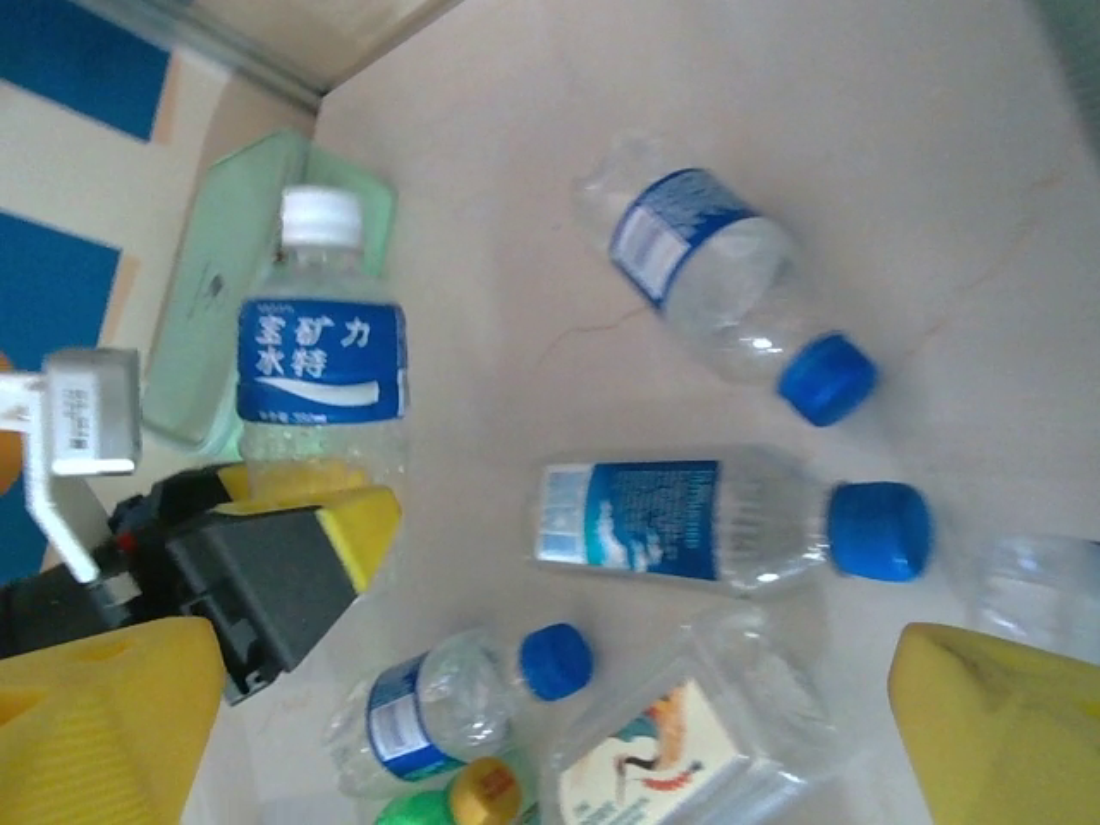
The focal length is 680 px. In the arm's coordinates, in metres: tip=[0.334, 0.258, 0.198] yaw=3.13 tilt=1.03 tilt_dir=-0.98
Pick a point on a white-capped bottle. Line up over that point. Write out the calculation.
White-capped bottle: pixel (322, 353)
Spot straight below the gripper: (936, 646)
Offset right in the image ≈ -0.146 m
Offset up in the image ≈ 0.099 m
Image right, in the arm's axes = (cos(yaw), sin(yaw)) = (cos(3.13), sin(3.13)) = (-1.000, 0.012)
Image up, in the arm's axes = (-sin(yaw), cos(yaw)) = (-0.012, -1.000)
Move = offset right × image right + offset up × image up = -0.146 × (-1.000, 0.012) + 0.099 × (-0.012, -1.000) = (0.145, -0.101) m
New position = tip + move = (0.334, 0.258) + (0.145, -0.101) = (0.479, 0.157) m
Length of the move = √(0.145² + (-0.101)²) = 0.177 m
Lined up to begin with (within 0.02 m)? 0.177 ≥ 0.02, so no
